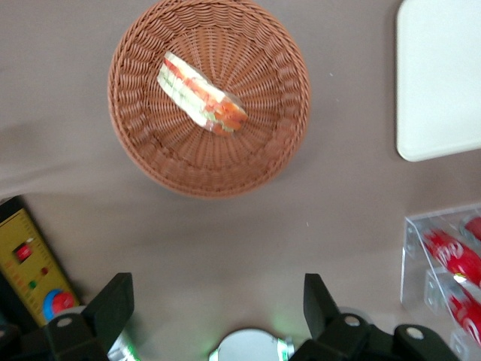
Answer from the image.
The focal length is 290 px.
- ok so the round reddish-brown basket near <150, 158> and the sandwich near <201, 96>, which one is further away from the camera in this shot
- Farther: the round reddish-brown basket
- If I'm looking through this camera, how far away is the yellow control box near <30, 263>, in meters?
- Roughly 0.50m.
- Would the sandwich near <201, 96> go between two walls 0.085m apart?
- Yes.
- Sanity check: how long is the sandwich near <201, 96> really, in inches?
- Roughly 6in at its longest.
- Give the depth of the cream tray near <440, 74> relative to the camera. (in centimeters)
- I'd estimate 48cm.
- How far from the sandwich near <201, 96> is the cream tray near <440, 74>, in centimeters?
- Straight line: 40cm.
